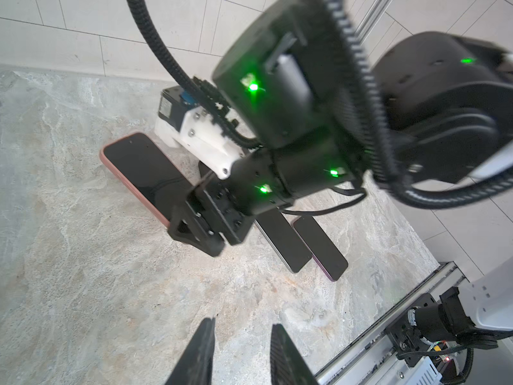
**How far must the jaws travel forward to reach the level of the phone near (329, 258)?
A: 185 millimetres
B: 314 millimetres**
B

**Left/right offset of the phone near (329, 258) with respect to the end effector?
A: right 203 millimetres
B: left 203 millimetres**
A

